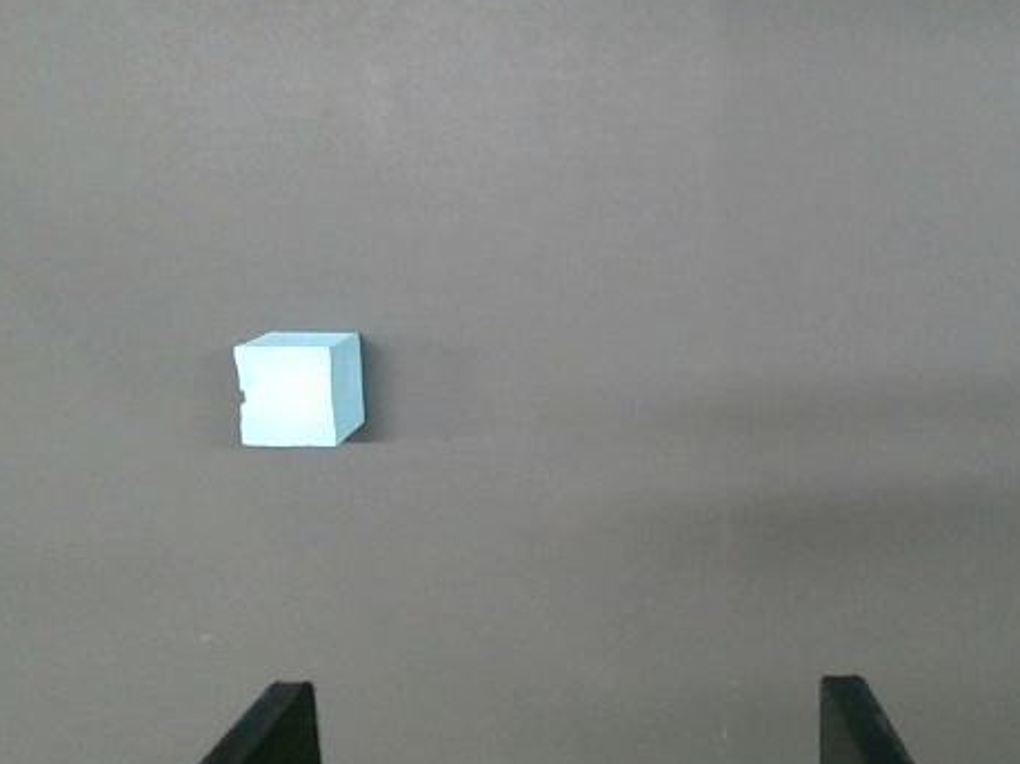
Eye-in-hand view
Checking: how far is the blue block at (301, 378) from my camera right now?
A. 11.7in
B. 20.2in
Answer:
B
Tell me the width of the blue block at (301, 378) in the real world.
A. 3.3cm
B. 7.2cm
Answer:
B
